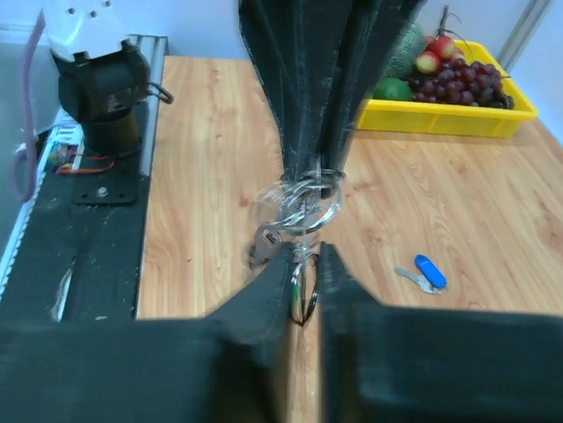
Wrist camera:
**Question:** What is the depth value of pixel 6,271?
A) 15.2 in B) 25.8 in C) 9.0 in D) 5.3 in
**Answer:** A

**Question:** how far away is pixel 492,163 from the camera in this shot
A) 3.3 in B) 6.4 in C) 12.3 in D) 23.6 in
**Answer:** D

**Question:** How much further away from here is pixel 147,31 than pixel 142,215?
A) 16.1 in B) 10.0 in
**Answer:** B

**Question:** Let me know whether pixel 40,69 is farther from the camera than 11 in.
A) No B) Yes
**Answer:** B

**Question:** Please report the distance between the lens and pixel 46,196.
A) 17.6 in B) 32.2 in C) 5.3 in D) 9.7 in
**Answer:** A

**Question:** distance camera pixel 320,176
A) 5.7 in B) 2.8 in
**Answer:** A

**Question:** Estimate the real-world distance between pixel 147,31 and pixel 6,271.
A) 19.9 in B) 4.6 in C) 12.2 in D) 7.4 in
**Answer:** A

**Question:** What distance is there between pixel 40,69 and pixel 46,196?
A) 11.0 in B) 4.4 in C) 2.8 in D) 7.0 in
**Answer:** A

